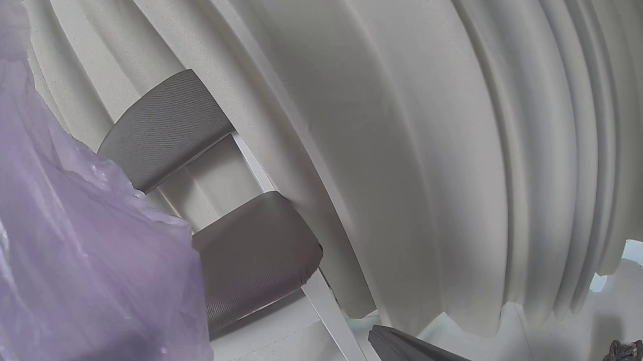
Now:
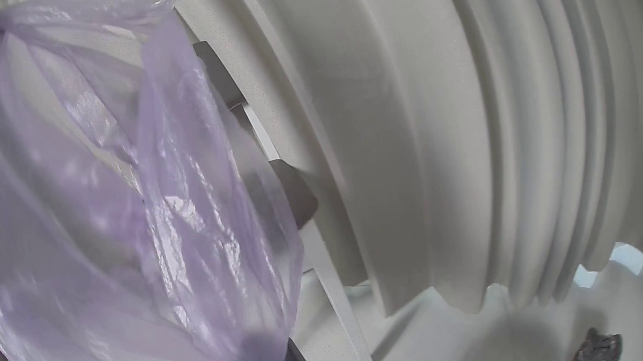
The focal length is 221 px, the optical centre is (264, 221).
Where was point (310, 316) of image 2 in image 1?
[317, 352]
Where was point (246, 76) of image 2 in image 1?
[234, 104]
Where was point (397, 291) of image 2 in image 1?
[408, 321]
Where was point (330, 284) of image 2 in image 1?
[339, 332]
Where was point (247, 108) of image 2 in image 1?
[237, 138]
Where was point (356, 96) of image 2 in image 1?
[355, 119]
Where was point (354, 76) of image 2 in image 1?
[351, 97]
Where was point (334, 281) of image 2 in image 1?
[344, 329]
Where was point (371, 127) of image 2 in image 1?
[373, 152]
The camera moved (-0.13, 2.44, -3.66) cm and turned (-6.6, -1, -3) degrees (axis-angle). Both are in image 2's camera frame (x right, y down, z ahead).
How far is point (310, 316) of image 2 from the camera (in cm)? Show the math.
Match in image 1: (317, 352)
Lens distortion: too large to triangulate
Depth by eye ≈ 63.0 cm
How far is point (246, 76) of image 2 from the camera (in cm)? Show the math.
Match in image 1: (234, 104)
Lens distortion: too large to triangulate
Depth by eye ≈ 38.6 cm
